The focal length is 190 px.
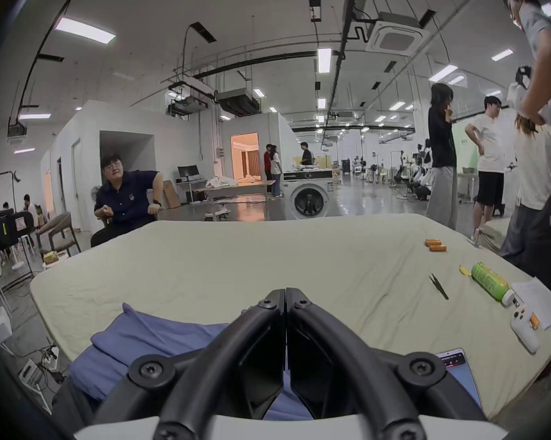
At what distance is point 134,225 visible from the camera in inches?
57.84

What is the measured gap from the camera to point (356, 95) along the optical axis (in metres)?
7.082

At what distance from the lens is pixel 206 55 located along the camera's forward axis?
15.627ft

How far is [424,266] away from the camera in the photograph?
0.489m

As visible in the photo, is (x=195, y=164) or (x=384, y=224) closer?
(x=384, y=224)

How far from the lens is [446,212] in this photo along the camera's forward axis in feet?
4.263

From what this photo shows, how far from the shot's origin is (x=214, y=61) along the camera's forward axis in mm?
5014

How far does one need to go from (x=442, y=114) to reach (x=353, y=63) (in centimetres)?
706.8

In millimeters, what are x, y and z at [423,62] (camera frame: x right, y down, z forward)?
(5357, -5768, 3927)

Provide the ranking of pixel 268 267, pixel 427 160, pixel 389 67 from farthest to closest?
pixel 389 67 > pixel 427 160 > pixel 268 267

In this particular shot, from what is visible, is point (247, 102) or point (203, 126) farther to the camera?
point (203, 126)

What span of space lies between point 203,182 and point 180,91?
3.337 meters

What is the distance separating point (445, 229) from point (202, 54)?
7.762 m

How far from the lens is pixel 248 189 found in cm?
230.8

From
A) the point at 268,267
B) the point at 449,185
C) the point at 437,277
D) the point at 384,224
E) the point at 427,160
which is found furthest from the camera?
the point at 427,160

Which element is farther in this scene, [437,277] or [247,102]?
[247,102]

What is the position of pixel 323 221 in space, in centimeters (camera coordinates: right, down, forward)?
(28.1, 1.1, 110.3)

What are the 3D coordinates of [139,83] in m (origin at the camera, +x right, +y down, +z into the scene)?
(-5.823, -5.470, 5.320)

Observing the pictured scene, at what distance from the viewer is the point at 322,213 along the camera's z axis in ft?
7.413

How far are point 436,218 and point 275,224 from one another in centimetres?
151.8

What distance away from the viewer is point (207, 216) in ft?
11.513

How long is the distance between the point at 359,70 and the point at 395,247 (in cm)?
896.4

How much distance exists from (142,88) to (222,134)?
4.326 metres
